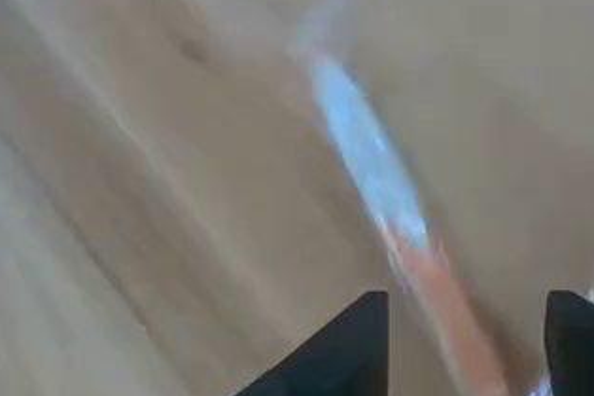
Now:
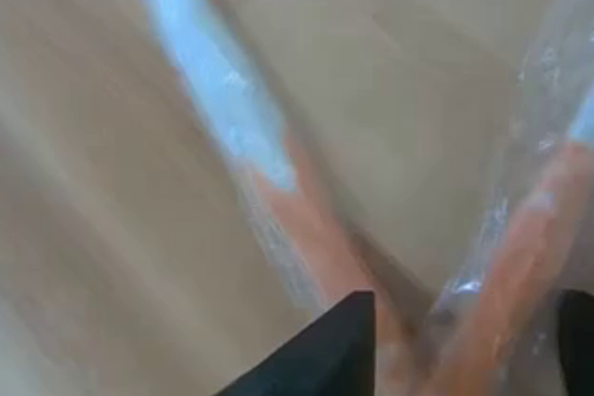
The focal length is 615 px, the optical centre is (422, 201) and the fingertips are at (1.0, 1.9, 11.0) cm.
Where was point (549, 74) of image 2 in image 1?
out of view
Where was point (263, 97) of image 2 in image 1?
[401, 171]
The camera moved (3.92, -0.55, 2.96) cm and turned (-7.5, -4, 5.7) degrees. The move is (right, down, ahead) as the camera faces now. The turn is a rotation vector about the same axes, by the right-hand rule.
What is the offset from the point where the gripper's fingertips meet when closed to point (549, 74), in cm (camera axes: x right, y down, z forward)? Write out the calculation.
Same point in image 1: out of view, so can't triangulate
Depth by eye ≈ 11.1 cm
Right of the camera = (x - centre x) × depth / focal length = (549 - 422) × 11.1 / 615 = 2.3 cm
Down from the camera = (y - centre y) × depth / focal length = (74 - 201) × 11.1 / 615 = -2.3 cm
Offset = (right, down, depth) - fingertips = (2.3, -2.3, 11.1) - (1.0, 1.9, 11.0) = (1.3, -4.2, 0.1) cm
Would closing now pinch that exact spot? no
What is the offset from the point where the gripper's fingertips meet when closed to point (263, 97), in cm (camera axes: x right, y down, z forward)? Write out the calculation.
Same point in image 1: (401, 171)
Lens distortion: small
Without the rotation = (401, 171) rotated by (7.5, 4, -5.7) degrees = (437, 90)
Shift in x = 437 - 263 = 174 px
Pixels from centre = 437 - 422 = 15 px
Depth = (focal length × move right - pixels from centre × move ahead) / shift = (615 × 3.92 - 15 × 2.96) / 174 = (2410.8 - 44.4) / 174 = 2366.4 / 174 = 13.6 cm
Right of the camera = (x - centre x) × depth / focal length = (263 - 422) × 13.6 / 615 = -3.5 cm
Down from the camera = (y - centre y) × depth / focal length = (97 - 201) × 13.6 / 615 = -2.3 cm
Offset = (right, down, depth) - fingertips = (-3.5, -2.3, 13.6) - (1.0, 1.9, 11.0) = (-4.5, -4.2, 2.6) cm
Would closing now pinch that exact spot? no
